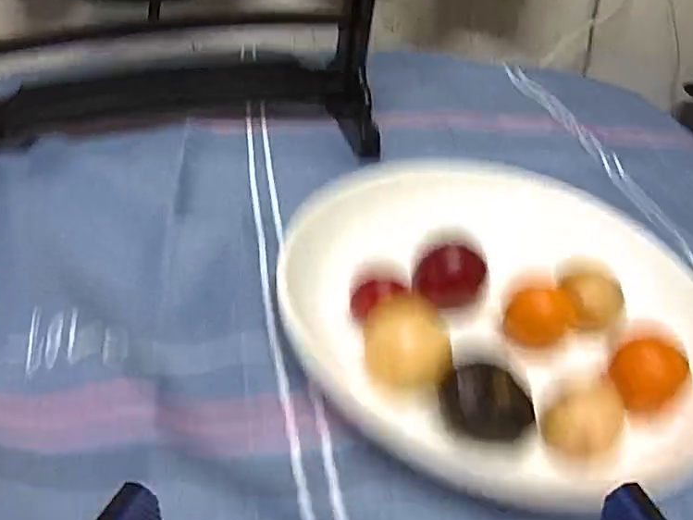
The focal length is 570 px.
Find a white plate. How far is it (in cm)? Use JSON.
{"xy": [376, 217], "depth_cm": 34.2}
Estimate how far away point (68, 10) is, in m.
0.846
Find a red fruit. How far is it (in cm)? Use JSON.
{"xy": [448, 272], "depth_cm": 28.4}
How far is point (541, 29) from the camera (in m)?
1.076
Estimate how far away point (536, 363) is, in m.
0.289
